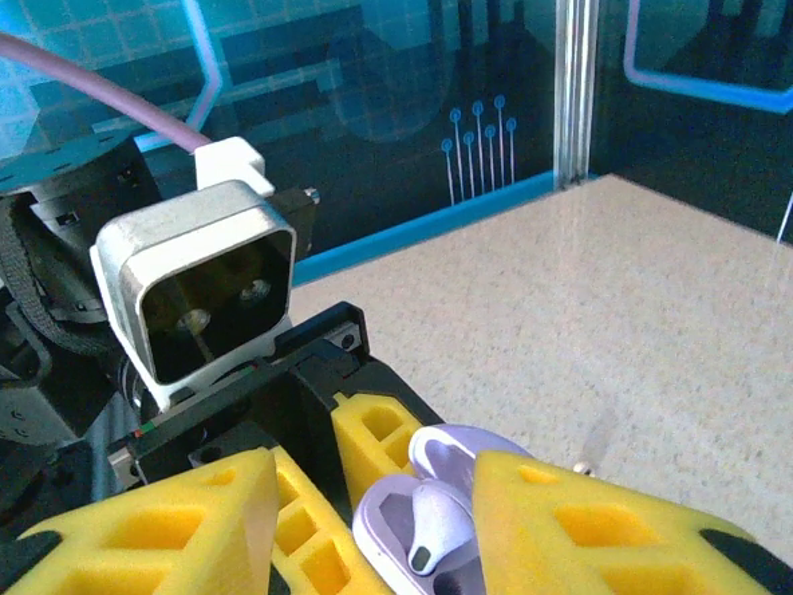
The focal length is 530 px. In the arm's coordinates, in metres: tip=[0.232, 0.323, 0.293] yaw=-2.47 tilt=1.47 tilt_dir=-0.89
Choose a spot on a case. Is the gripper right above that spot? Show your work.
Case: at (391, 525)
Where the gripper would land: (399, 582)
Offset right in the picture ≈ -0.001 m
Offset up in the picture ≈ 0.012 m
Picture right, in the arm's axes = (cos(yaw), sin(yaw)) = (cos(-2.47), sin(-2.47)) = (-0.783, -0.622)
Picture up, in the arm's axes = (-sin(yaw), cos(yaw)) = (0.622, -0.783)
Move = offset right × picture right + offset up × picture up = -0.001 × (-0.783, -0.622) + 0.012 × (0.622, -0.783) = (0.008, -0.009) m
Goal = tip + move = (0.232, 0.323) + (0.008, -0.009) = (0.240, 0.314) m
Length of the move = √(0.008² + (-0.009)²) = 0.012 m
Lined up (within 0.02 m)? 0.012 < 0.02, so yes
